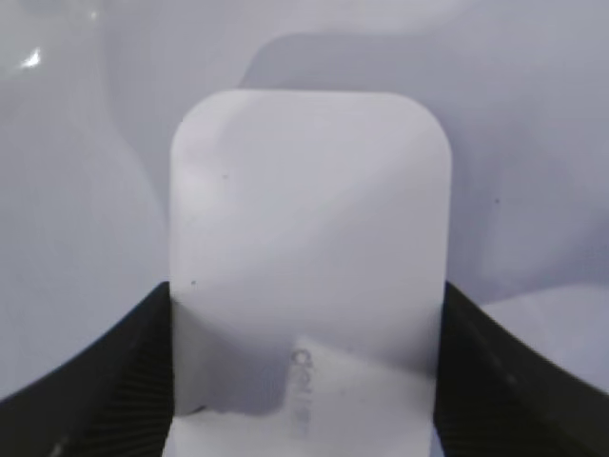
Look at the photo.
Distance of the spot at pixel [313, 174] from the lens? I need it in centimetres. Number only.
Answer: 10.2
Along the viewing direction, how far away is the spot at pixel [39, 302]? I need it in centimetres. Number only.
Answer: 15.5
Which lies at a shorter distance from the camera: the spot at pixel [572, 390] or the spot at pixel [397, 73]?
Answer: spot at pixel [572, 390]
Is the spot at pixel [305, 133] out past 5 cm from the camera? Return a boolean.
Answer: true
Checking: how far is the spot at pixel [553, 305] from my camera right now? I need it in centimetres. Number only.
Answer: 13.8
How far apart, point to point, are the spot at pixel [553, 305] and the spot at pixel [397, 73]? I need it in centimetres. Number only.
Answer: 8.1
If you stretched a string from the spot at pixel [572, 390] straight to the spot at pixel [313, 174], how long would it be? I need it in centimetres. Number only.
Answer: 6.1
How far is the spot at pixel [442, 288] from where the picture was taken? I need it in centimetres. Number only.
Answer: 10.3
